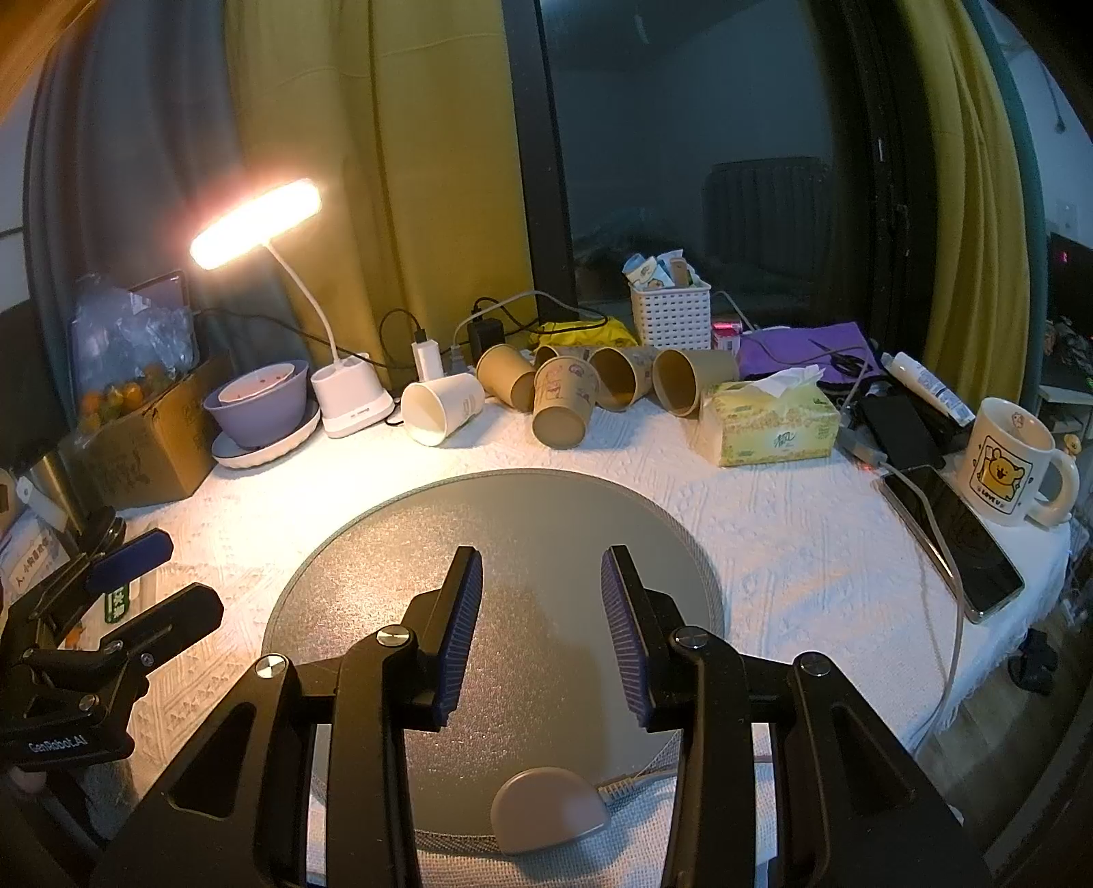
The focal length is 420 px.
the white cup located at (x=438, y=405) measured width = 6.2 cm.
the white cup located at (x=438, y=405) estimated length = 9.7 cm.
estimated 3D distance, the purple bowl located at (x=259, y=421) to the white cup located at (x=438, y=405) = 25.2 cm.
